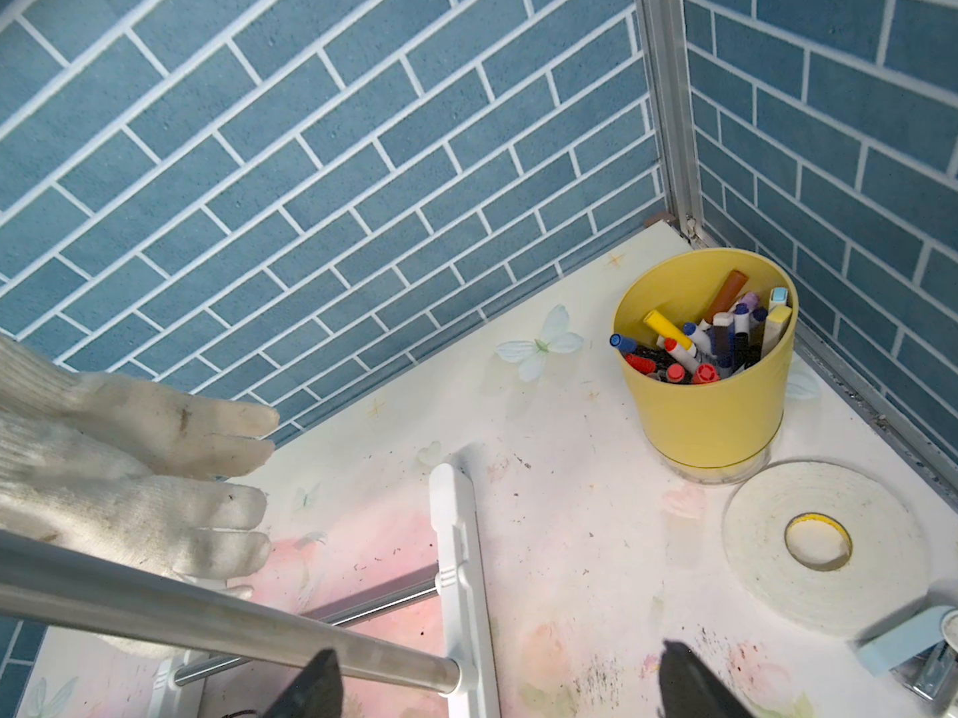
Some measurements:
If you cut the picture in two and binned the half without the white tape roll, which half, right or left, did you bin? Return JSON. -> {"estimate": "left"}
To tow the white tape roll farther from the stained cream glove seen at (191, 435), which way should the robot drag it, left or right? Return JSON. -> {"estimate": "right"}
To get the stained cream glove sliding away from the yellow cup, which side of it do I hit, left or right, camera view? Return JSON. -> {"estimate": "right"}
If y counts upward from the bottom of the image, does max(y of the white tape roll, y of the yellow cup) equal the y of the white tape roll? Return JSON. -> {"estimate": "no"}
